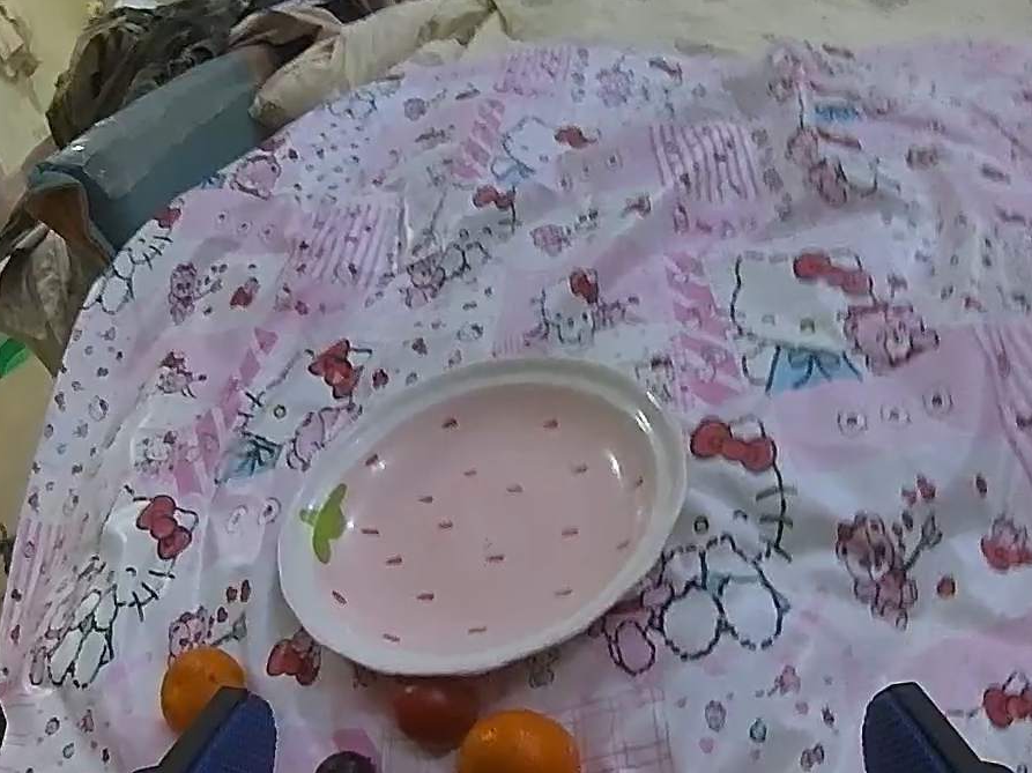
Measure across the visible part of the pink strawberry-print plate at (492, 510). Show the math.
Physical size ≈ 19.7 cm
Edges: (289, 602), (677, 431)
Apparent size = √((677 - 289)² + (602 - 431)²) = 424 px
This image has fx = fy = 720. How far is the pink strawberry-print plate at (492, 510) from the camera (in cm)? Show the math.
Distance = focal length · physical size / apparent size = 720 · 19.7 / 424 = 33.5 cm
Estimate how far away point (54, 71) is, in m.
2.06
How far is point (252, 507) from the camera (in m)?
0.37
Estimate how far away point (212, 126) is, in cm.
65.8
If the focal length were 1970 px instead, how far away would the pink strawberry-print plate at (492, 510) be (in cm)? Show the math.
Distance = focal length · physical size / apparent size = 1970 · 19.7 / 424 = 91.5 cm
